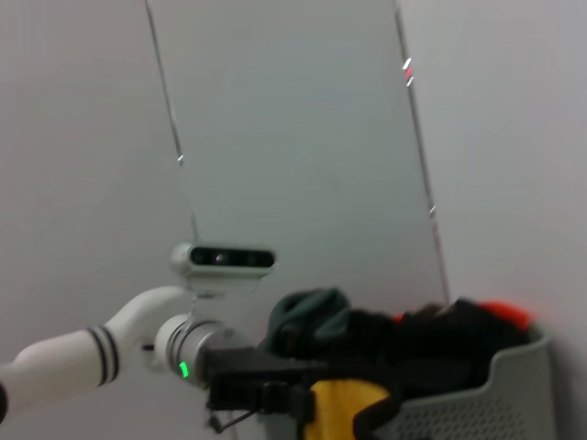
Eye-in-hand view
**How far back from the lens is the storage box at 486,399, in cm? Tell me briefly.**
Approximately 62.1 centimeters.

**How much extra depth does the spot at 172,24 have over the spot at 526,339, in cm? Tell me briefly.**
About 13.7 centimeters.

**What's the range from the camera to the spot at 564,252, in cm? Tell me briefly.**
68.6 centimeters.

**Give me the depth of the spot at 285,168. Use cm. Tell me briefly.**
Around 87.4 centimeters.

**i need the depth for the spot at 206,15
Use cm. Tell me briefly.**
Approximately 83.8 centimeters.

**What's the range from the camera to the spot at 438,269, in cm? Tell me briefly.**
Somewhere near 93.8 centimeters.

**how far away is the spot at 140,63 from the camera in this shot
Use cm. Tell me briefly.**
Around 82.0 centimeters.

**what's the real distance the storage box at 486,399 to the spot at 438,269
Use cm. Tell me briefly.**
Estimated: 33.9 centimeters.

